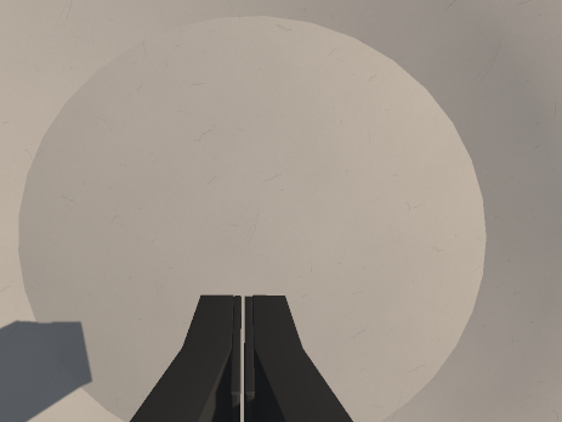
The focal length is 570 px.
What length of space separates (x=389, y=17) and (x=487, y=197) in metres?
0.057

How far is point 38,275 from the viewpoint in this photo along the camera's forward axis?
0.165 m

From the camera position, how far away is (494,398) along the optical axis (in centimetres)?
17.6

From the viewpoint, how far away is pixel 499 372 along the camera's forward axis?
175mm

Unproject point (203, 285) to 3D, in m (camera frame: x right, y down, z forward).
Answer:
(-0.023, 0.022, 0.168)

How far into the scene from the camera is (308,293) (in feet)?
0.558

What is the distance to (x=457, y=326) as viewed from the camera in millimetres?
175

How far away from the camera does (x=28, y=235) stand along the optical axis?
0.161m

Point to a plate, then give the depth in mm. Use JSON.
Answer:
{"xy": [254, 152], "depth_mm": 158}

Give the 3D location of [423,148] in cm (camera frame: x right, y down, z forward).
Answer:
(3.9, -1.7, 16.0)

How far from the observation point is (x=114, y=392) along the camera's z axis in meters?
0.176

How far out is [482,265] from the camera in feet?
0.559
